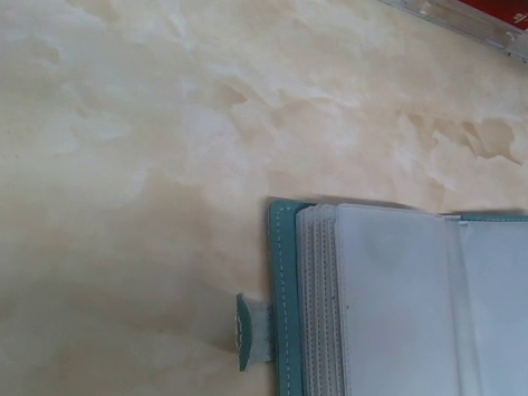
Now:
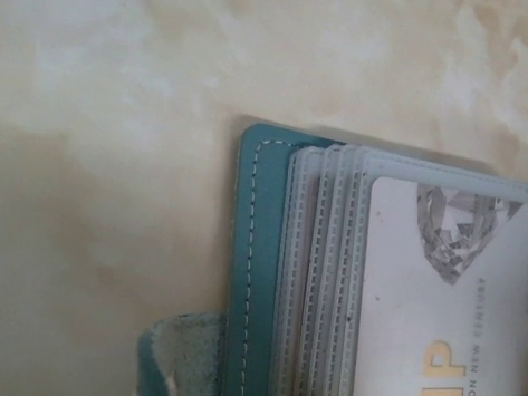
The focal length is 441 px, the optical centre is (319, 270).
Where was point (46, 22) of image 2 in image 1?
[192, 137]
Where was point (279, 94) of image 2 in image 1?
[302, 166]
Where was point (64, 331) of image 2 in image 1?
[201, 282]
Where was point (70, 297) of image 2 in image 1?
[204, 265]
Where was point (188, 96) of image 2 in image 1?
[256, 168]
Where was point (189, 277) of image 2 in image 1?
[260, 258]
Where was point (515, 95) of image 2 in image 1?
[438, 161]
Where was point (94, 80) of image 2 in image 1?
[213, 162]
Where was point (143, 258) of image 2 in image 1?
[237, 247]
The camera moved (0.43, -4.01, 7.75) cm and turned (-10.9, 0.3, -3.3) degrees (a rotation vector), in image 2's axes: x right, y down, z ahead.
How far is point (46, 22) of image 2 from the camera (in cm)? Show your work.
Same point in image 1: (192, 137)
Lens distortion: small
With the camera's turn undone = (192, 137) rotated by (10.9, -0.3, 3.3) degrees = (190, 30)
Parallax in x = 190 - 46 = 144 px
Pixels from centre = 190 - 319 = -129 px
Depth = (focal length · move right - pixels from centre · move ahead) / parallax = (441 · 0.43 - (-129) · 7.75) / 144 = (189.63 - (-999.75)) / 144 = 1189.38 / 144 = 8.3 cm
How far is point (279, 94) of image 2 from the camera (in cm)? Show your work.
Same point in image 1: (302, 166)
Lens distortion: small
With the camera's turn undone = (302, 166) rotated by (10.9, -0.3, 3.3) degrees = (307, 71)
Parallax in x = 307 - 279 = 28 px
Pixels from centre = 307 - 319 = -12 px
Depth = (focal length · move right - pixels from centre · move ahead) / parallax = (441 · 0.43 - (-12) · 7.75) / 28 = (189.63 - (-93)) / 28 = 282.63 / 28 = 10.1 cm
